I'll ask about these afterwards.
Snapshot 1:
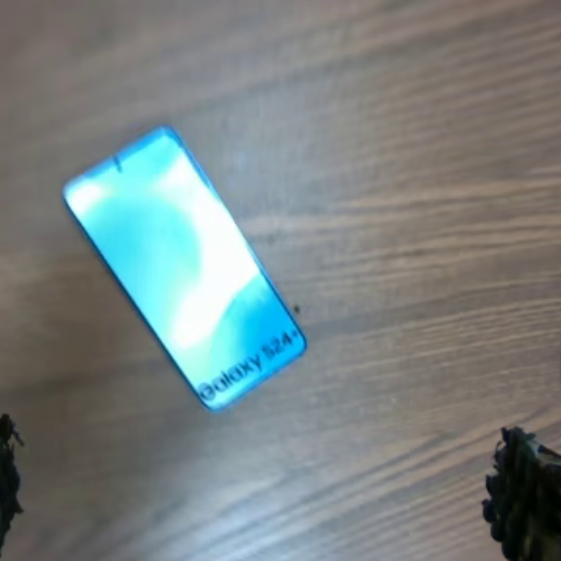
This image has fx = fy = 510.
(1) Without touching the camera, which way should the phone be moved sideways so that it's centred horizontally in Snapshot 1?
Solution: right
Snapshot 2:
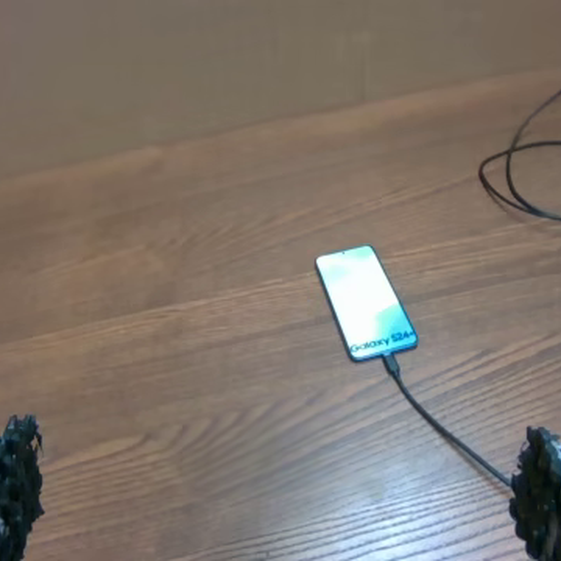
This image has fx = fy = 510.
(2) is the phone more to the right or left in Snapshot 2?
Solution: right
